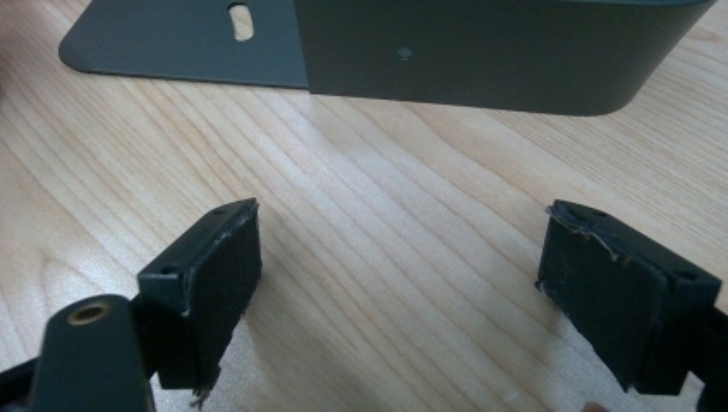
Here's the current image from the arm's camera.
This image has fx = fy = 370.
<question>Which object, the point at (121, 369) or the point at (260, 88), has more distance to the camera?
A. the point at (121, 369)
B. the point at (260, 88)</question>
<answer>B.</answer>
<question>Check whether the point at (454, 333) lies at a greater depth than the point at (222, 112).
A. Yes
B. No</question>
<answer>B.</answer>
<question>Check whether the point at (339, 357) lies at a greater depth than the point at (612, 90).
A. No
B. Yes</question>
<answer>A.</answer>
